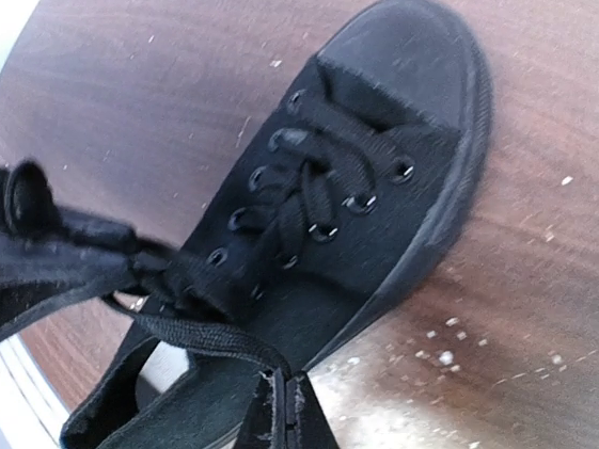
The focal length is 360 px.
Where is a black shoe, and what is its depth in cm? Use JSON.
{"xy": [344, 202], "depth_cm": 12.1}
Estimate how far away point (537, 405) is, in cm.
10.6
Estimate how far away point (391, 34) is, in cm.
11.9
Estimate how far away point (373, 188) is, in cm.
11.9
